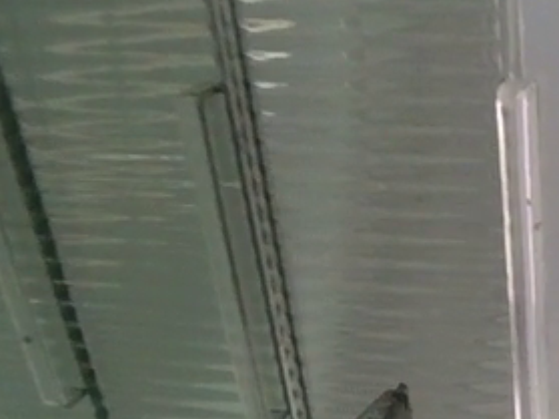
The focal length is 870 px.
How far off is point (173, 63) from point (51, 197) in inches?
1.66

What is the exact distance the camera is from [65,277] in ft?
0.63

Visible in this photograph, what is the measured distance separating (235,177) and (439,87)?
4.3cm

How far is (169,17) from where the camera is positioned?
15.9cm

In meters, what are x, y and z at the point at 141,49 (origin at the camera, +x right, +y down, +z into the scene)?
(-0.022, -0.027, 0.164)

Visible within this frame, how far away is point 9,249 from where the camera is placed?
195 mm

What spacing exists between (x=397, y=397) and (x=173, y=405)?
73 mm

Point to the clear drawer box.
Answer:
(259, 127)

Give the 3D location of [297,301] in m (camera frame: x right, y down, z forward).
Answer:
(0.004, 0.018, 0.170)

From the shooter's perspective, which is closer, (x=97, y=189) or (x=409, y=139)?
(x=409, y=139)

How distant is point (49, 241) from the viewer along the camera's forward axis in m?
0.19

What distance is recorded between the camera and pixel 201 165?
167 mm

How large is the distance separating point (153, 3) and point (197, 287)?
5.3cm

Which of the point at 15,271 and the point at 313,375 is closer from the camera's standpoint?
the point at 313,375

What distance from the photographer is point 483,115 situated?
14.0 centimetres

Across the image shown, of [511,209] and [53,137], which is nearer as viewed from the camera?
[511,209]

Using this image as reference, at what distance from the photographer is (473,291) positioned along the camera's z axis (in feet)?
0.50

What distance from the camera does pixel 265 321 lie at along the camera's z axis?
0.17m
